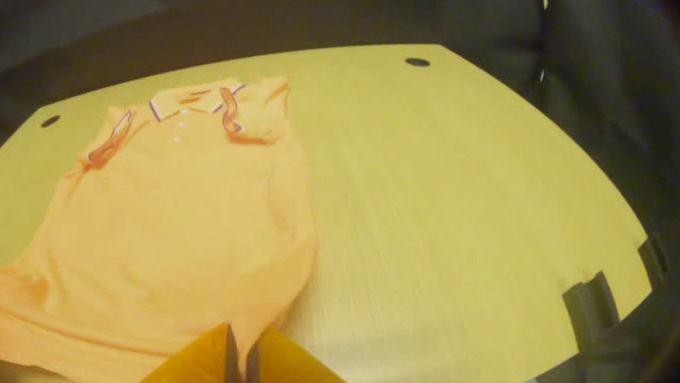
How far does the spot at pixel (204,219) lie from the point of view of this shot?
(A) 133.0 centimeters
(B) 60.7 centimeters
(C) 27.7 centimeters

(C)

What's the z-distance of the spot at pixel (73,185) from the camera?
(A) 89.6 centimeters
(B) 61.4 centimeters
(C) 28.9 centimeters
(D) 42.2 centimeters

(C)

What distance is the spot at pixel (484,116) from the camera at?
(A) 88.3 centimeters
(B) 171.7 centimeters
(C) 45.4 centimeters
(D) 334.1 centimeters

(C)

